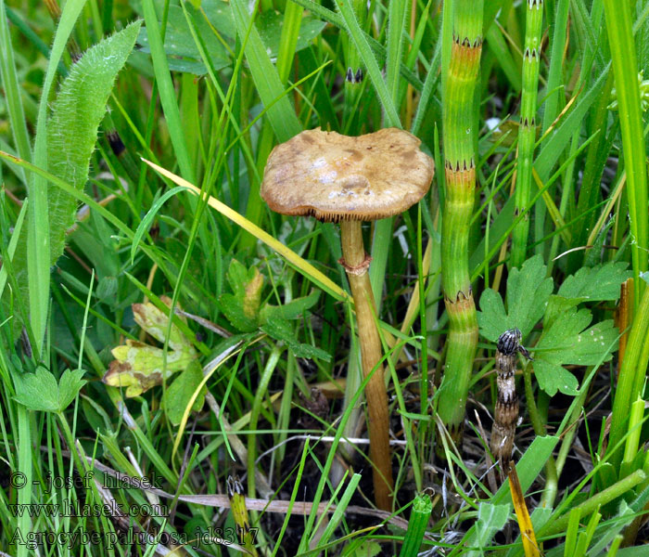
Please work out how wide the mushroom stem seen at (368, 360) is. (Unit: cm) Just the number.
0.5

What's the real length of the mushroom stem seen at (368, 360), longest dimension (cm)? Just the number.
7.1

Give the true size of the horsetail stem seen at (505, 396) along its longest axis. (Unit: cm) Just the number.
3.4

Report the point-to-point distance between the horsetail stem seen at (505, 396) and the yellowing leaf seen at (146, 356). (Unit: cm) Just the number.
9.1

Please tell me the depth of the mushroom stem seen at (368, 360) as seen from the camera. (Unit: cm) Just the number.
23.7

